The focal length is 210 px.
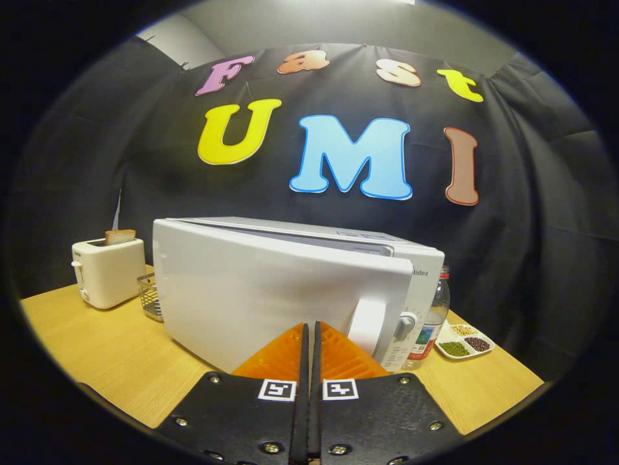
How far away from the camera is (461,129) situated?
500 mm

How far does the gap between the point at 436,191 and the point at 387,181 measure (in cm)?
15.6

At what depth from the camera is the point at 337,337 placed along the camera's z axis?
0.116m

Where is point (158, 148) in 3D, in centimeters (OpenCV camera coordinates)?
(-63.5, -41.0, 65.5)

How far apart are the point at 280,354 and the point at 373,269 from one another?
85mm

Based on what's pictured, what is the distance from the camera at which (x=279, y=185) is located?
599 millimetres

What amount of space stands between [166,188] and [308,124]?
57.7 cm

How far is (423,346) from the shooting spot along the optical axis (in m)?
0.247

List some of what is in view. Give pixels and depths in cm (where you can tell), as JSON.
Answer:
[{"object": "microwave", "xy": [284, 290], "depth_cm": 15.6}, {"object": "coloured label", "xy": [423, 339], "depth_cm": 24.7}, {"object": "sticker", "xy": [365, 236]}]

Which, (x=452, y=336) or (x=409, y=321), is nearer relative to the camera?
(x=409, y=321)

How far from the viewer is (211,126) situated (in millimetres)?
627

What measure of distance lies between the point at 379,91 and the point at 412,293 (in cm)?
73.6

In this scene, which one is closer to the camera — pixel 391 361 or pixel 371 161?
pixel 391 361

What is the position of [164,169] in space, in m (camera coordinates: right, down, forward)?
(-0.567, -0.288, 0.652)

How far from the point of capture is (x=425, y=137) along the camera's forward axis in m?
0.523

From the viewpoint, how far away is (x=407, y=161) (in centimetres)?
53.4

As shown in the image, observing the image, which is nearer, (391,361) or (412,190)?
(391,361)

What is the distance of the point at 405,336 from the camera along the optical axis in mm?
226
